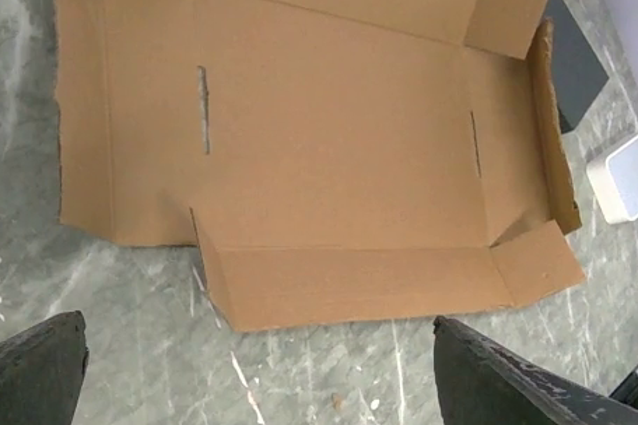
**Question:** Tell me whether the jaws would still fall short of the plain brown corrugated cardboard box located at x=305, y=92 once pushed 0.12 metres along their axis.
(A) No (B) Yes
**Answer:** B

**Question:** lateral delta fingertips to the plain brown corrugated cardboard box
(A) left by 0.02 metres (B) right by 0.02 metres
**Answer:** B

